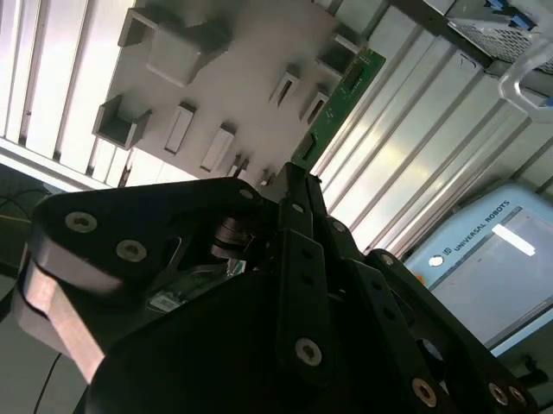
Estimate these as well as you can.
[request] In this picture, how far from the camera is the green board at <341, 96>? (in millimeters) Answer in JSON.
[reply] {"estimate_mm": 174}
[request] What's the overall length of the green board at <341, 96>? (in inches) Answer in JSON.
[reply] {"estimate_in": 2.6}
